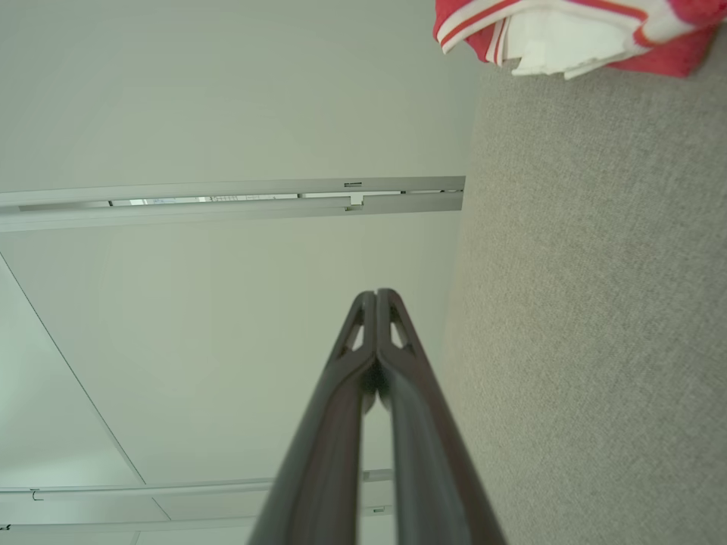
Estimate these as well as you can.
[INFO] nearer item, pixel (181, 238) vs pixel (162, 449): pixel (181, 238)
[INFO] sensor-to-pixel (496, 141) distance (mm): 315
[INFO] pixel (273, 425) distance from lens (mm): 1072
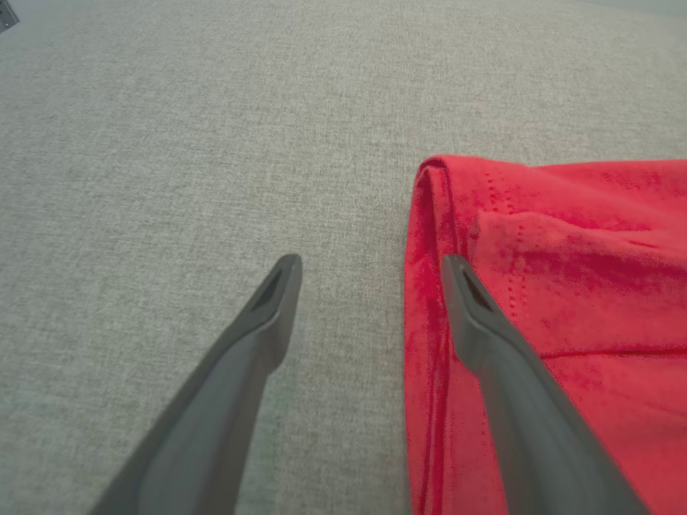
[INFO] nearer item, pixel (206, 109) vs pixel (111, 48): pixel (206, 109)
[INFO] sensor-to-pixel (585, 96) distance (mm): 184
[INFO] pixel (60, 386) distance from lens (mm): 113
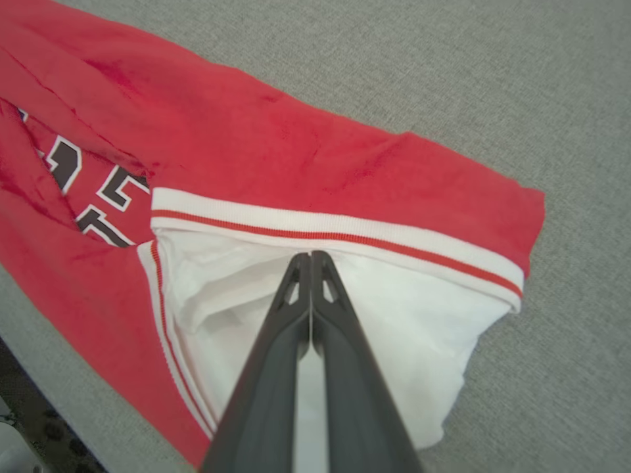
[INFO] nearer item, pixel (133, 334) vs pixel (21, 41): pixel (133, 334)
[INFO] sensor-to-pixel (328, 178) distance (mm): 148
[INFO] pixel (163, 270) distance from lens (mm): 135
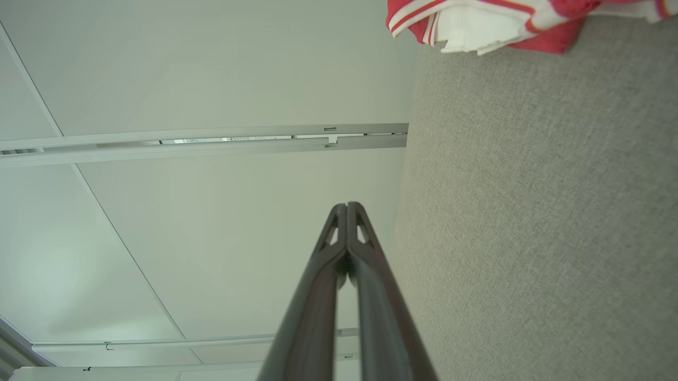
[INFO] nearer item, pixel (459, 347) vs pixel (239, 313): pixel (459, 347)
[INFO] sensor-to-pixel (489, 236) distance (mm): 207
[INFO] pixel (424, 151) distance from lens (mm): 339
